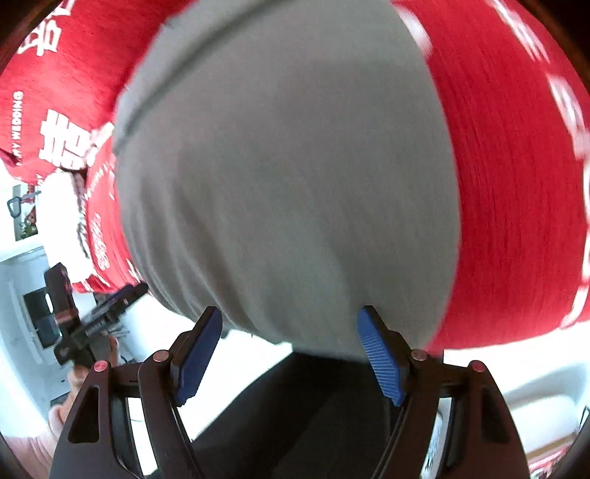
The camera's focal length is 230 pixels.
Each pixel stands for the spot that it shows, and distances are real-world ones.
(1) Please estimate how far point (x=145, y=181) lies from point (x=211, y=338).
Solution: 0.216 meters.
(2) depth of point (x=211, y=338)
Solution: 0.097 meters.
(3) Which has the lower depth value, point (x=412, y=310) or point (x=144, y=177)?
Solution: Point (x=412, y=310).
